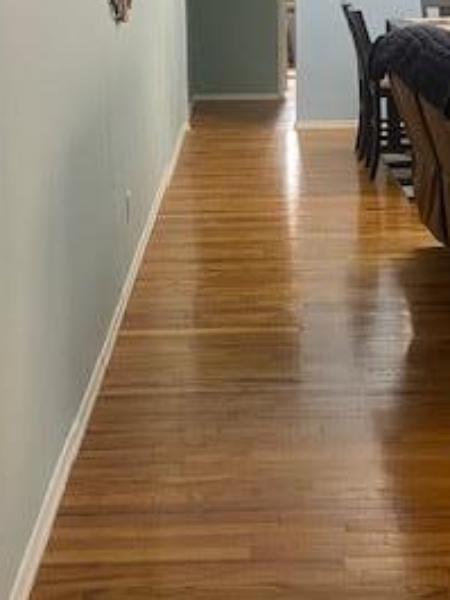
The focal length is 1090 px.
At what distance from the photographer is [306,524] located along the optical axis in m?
2.63

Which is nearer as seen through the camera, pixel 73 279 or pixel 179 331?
pixel 73 279

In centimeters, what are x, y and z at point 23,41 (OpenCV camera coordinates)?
(-45, -58, 240)

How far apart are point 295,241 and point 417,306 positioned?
3.40ft

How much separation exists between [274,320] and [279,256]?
82cm

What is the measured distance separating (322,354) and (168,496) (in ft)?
3.40

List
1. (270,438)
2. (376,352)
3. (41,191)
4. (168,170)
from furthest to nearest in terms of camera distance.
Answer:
(168,170) → (376,352) → (270,438) → (41,191)

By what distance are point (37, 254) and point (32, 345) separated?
0.21 meters

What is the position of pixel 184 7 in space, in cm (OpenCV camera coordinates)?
(-32, -226, 825)

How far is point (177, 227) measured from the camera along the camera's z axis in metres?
5.33

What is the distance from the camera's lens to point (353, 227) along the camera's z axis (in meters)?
5.23

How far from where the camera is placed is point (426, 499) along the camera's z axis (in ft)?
8.96

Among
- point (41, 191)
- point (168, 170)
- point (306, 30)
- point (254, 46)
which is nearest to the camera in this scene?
point (41, 191)

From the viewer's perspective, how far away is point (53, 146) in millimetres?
2761

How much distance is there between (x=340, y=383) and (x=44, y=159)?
4.19 feet

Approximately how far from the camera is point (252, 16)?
9.36 metres

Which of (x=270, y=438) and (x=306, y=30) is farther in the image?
(x=306, y=30)

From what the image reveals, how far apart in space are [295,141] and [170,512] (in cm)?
509

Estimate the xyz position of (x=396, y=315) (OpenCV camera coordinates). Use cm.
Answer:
(63, 5, 401)

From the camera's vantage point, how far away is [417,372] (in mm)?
3498

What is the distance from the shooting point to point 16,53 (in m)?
2.32

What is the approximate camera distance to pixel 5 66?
2215mm

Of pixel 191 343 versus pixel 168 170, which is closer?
pixel 191 343
